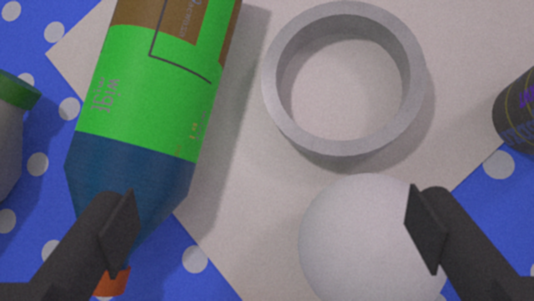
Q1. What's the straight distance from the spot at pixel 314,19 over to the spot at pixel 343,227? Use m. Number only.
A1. 0.128

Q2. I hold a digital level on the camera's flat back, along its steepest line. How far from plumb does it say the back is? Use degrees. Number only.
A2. 77

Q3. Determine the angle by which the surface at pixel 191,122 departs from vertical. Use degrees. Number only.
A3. 20

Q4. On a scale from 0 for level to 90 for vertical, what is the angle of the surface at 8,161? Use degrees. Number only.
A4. 85

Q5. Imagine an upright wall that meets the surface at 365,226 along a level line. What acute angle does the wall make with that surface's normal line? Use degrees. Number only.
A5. 22

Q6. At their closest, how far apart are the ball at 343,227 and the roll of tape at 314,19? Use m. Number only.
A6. 0.013

